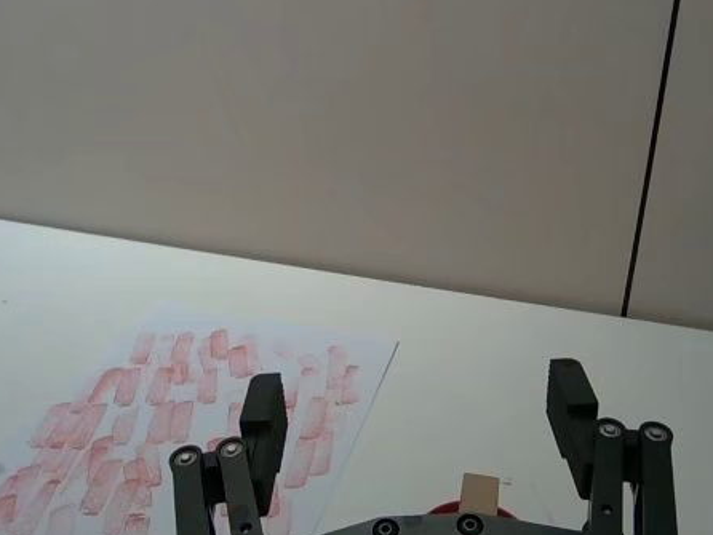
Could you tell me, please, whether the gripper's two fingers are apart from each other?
Yes, they are apart.
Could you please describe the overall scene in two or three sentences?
A black two-fingered gripper is held open over a white surface, with a plain beige-grey panel behind it. On the left lies a white sheet covered in many pale red, roughly rectangular marks. Between the fingers, at the bottom edge, a small tan block is partly visible in front of something round and red.
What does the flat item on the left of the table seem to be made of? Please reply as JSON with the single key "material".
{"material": "paper"}
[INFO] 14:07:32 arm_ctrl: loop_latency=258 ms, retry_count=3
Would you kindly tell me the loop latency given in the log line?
258 ms
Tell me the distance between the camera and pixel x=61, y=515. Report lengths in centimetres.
As far as I can tell, pixel x=61, y=515 is 35.3 centimetres from the camera.
